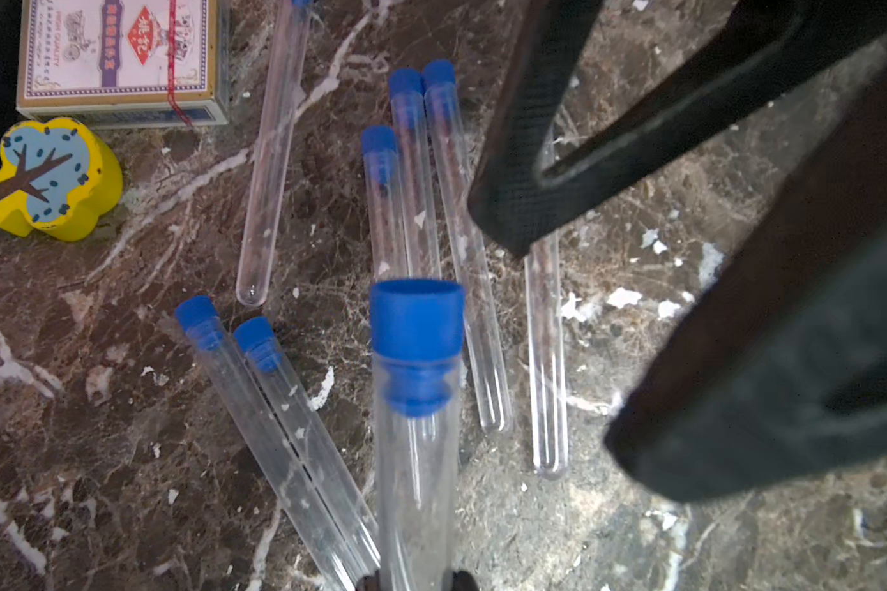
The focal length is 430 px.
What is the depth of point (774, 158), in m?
0.203
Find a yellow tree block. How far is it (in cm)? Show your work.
Pixel: (50, 177)
Opposite edges: (19, 236), (86, 127)
Apparent span = sqrt((86 - 19)^2 + (236 - 127)^2) = 128 px
True span ≈ 5.7 cm
Distance = focal length * true span / apparent span = 430 * 5.7 / 128 = 19.1 cm
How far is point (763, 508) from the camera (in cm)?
18.8
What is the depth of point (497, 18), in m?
0.212
